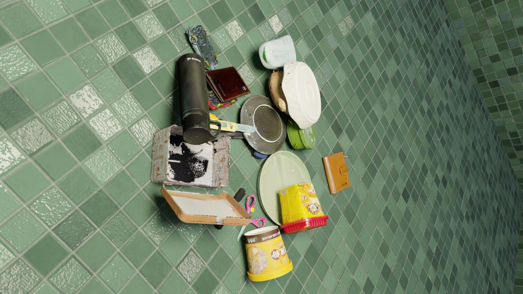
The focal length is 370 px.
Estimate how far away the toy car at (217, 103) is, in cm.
100.8
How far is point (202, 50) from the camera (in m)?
0.98
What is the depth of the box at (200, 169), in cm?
85.8
